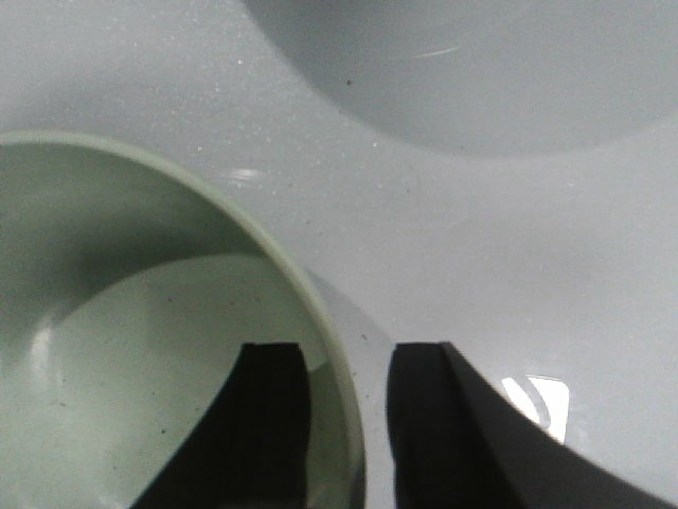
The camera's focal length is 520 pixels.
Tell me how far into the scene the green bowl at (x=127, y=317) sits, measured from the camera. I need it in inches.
6.4 inches.
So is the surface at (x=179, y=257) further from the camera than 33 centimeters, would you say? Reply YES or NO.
NO.
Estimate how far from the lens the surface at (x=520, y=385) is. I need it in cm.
15.7 centimeters.
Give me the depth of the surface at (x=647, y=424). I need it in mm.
153 millimeters.
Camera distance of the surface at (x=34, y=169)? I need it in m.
0.129 meters.
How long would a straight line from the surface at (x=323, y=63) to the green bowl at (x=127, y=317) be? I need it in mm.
99 millimeters.
